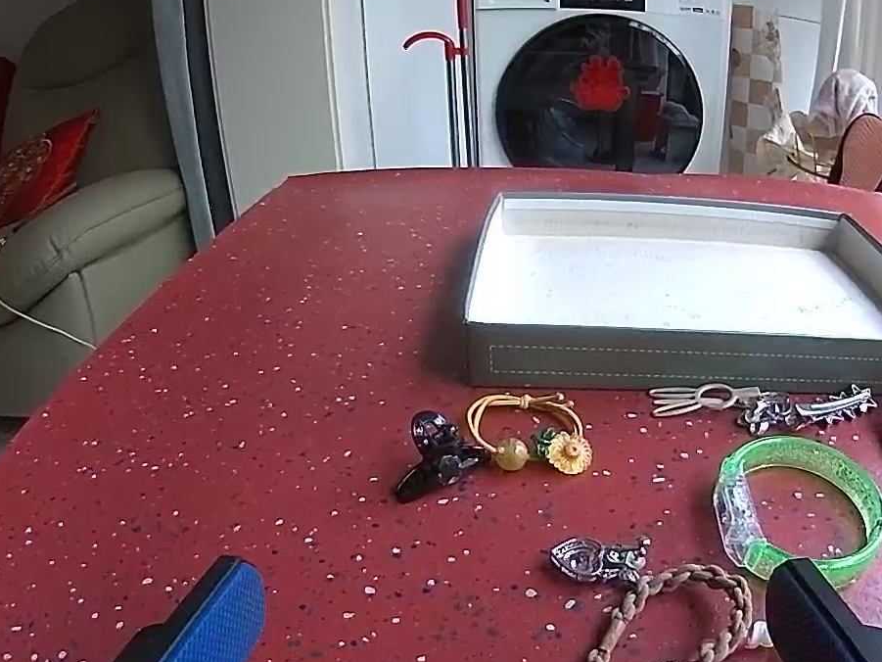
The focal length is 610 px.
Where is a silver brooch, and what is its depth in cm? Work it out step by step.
Position in the image: (595, 558)
Edge pixels: (548, 561), (646, 560)
Apparent size = √((646 - 548)² + (561 - 560)²) = 98 px
Actual size ≈ 3.5 cm
Distance from the camera = focal length · actual size / apparent size = 610 · 3.5 / 98 = 21.8 cm
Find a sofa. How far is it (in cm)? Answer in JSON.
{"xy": [48, 265], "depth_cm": 79.5}
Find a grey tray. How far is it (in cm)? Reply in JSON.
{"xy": [714, 359], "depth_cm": 28.9}
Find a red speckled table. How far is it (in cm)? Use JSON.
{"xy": [310, 403], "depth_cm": 29.6}
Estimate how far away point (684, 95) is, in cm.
128.5
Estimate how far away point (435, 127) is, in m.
1.377
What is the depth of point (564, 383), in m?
0.302
